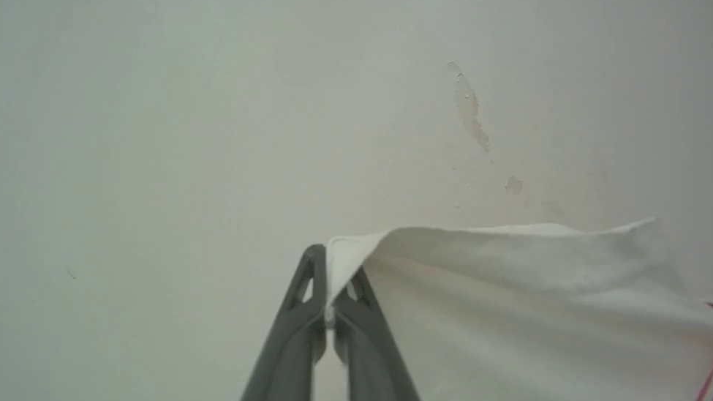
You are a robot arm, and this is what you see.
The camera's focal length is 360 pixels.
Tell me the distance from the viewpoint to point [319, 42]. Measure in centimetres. That's 33.4 cm.
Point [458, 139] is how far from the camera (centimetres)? Its depth is about 40.3 cm.
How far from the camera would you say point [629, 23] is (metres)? Depth: 0.424 m.
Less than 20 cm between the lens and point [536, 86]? no
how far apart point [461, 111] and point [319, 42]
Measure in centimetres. Roughly 16.9 cm.
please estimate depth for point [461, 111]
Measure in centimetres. Close to 40.1 cm.
